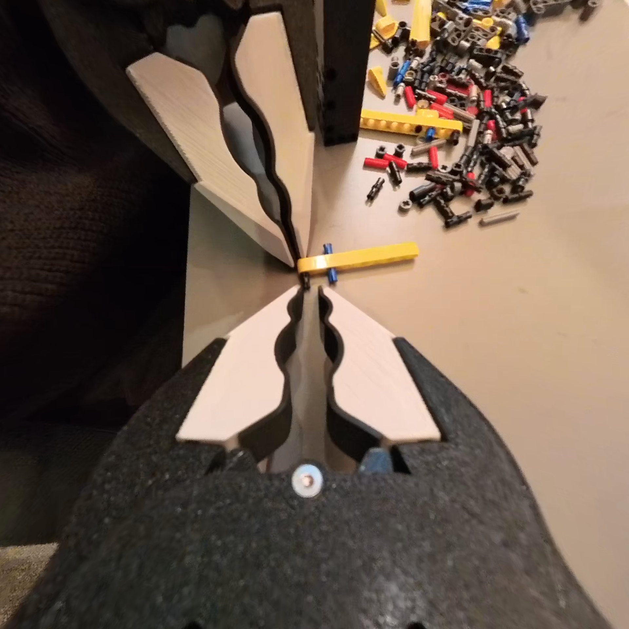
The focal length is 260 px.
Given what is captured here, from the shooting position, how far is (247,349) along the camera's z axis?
0.091 meters

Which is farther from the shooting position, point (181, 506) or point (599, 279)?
point (599, 279)

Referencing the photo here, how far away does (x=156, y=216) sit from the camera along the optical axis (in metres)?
0.197

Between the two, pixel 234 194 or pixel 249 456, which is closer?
pixel 249 456

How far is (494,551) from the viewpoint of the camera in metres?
0.043

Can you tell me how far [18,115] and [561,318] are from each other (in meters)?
0.313

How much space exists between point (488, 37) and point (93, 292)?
0.334m

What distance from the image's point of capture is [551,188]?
0.551 ft

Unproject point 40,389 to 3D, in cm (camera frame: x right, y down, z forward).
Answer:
(-20.7, 5.6, 19.9)

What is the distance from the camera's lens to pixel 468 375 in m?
0.140

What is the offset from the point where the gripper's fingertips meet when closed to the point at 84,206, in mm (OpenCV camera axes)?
(-136, -49, 3)

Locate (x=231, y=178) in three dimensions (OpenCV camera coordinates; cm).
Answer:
(-3.8, -6.1, 11.9)

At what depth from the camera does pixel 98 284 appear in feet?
0.575

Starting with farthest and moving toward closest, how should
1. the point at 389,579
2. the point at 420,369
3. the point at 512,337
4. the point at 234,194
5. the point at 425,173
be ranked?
the point at 425,173 → the point at 512,337 → the point at 234,194 → the point at 420,369 → the point at 389,579

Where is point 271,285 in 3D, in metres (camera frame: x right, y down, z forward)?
(-0.026, -0.017, 0.158)

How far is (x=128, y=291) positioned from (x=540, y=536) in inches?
9.95

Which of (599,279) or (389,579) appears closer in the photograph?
(389,579)

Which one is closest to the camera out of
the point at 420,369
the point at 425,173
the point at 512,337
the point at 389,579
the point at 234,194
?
the point at 389,579

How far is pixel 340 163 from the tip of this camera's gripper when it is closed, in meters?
0.094

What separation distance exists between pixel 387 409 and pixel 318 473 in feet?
0.082

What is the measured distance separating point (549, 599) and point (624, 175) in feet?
0.803

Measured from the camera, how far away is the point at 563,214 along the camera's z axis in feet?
0.534

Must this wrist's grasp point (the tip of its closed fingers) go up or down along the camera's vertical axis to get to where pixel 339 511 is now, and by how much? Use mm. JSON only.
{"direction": "down", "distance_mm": 50}

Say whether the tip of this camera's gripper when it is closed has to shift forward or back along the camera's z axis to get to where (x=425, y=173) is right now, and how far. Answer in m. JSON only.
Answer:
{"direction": "forward", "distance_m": 0.022}

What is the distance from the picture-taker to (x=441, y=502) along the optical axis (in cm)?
4.9

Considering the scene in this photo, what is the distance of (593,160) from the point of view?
17.2cm

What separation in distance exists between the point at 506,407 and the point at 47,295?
9.94 inches
